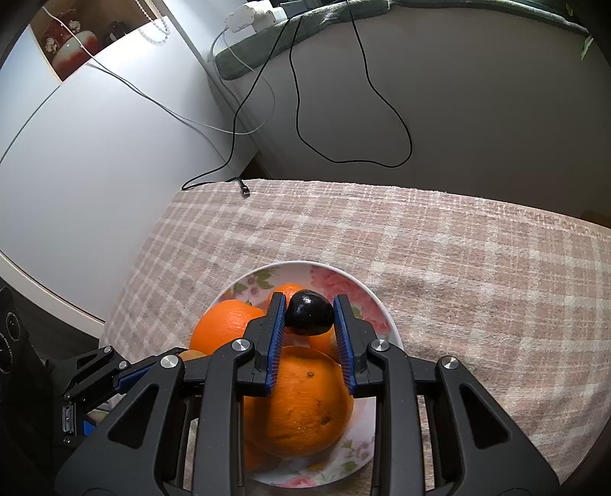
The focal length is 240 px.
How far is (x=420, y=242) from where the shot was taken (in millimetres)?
188

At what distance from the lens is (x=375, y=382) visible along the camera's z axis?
66 millimetres

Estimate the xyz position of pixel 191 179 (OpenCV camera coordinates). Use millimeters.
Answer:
(-275, -147, 500)

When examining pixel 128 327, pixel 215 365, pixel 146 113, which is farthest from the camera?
pixel 146 113

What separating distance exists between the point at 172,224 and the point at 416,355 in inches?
16.36

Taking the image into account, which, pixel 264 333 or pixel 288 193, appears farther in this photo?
pixel 288 193

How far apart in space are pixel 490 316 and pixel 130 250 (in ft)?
1.881

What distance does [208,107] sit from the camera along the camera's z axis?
490 mm

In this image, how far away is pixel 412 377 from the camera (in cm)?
6.1

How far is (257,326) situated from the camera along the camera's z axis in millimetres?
94

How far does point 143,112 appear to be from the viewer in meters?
0.354

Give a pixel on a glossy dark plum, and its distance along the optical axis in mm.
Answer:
(309, 317), 110 mm

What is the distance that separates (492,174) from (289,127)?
49.0cm

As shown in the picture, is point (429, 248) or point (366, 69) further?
point (366, 69)

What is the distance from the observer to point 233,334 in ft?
0.446

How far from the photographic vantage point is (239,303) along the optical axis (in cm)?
15.9

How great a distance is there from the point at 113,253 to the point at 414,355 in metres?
0.522

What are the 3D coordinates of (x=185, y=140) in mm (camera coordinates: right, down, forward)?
(-284, -236, 465)
